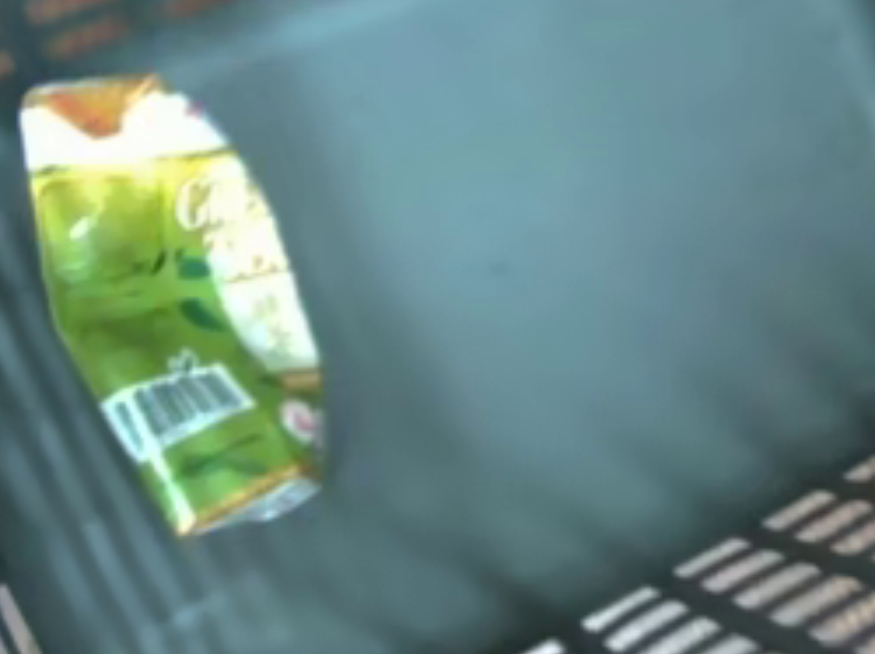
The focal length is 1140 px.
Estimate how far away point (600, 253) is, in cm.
40.9
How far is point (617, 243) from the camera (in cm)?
41.1
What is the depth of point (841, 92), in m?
0.440
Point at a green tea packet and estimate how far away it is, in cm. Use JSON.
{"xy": [169, 288], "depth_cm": 33.1}
